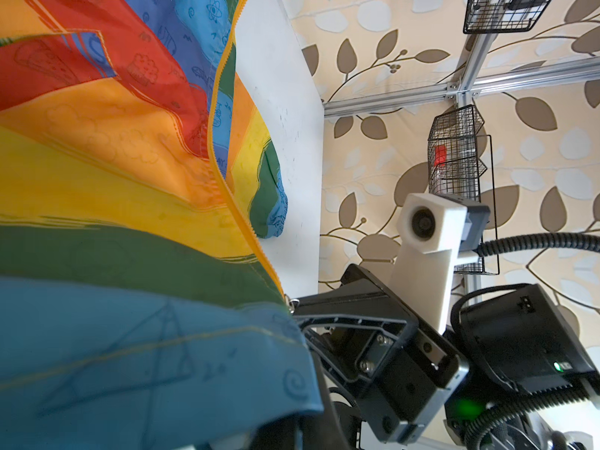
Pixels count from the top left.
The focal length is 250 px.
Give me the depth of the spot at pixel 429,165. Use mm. About 679 mm
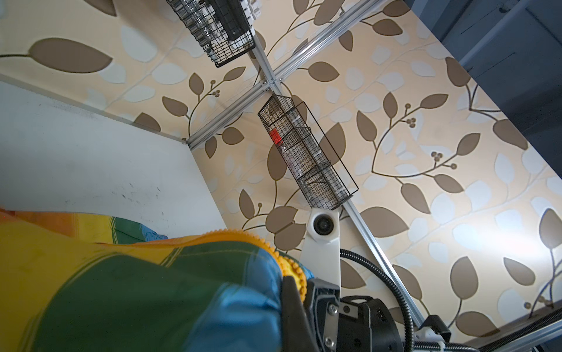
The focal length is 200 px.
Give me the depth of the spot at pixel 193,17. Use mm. About 293 mm
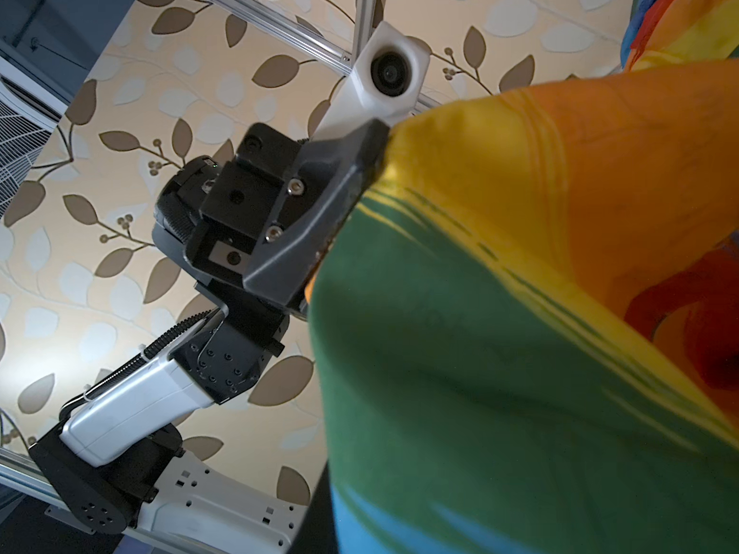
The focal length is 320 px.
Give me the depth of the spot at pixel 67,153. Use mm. About 683 mm
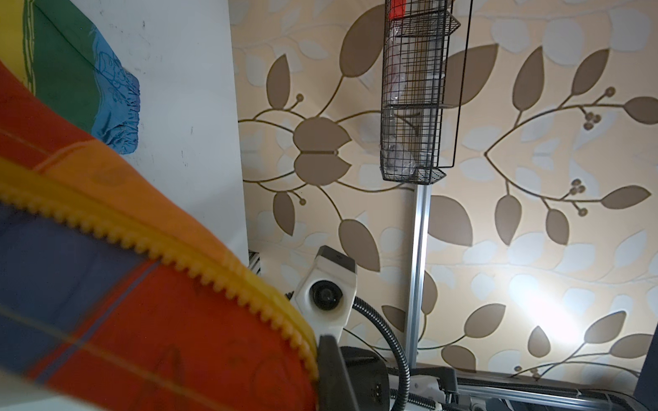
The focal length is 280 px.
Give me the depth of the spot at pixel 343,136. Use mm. About 638 mm
